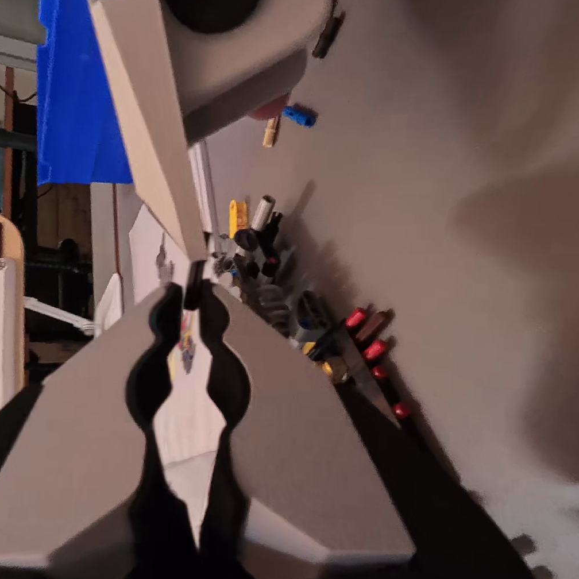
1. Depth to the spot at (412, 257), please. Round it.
18 cm
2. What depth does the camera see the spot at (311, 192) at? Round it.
23 cm
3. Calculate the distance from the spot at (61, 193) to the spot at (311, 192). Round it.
421 cm
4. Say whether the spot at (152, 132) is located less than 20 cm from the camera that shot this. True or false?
true
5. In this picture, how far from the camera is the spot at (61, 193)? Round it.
384 cm
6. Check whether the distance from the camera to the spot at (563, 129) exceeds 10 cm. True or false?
true
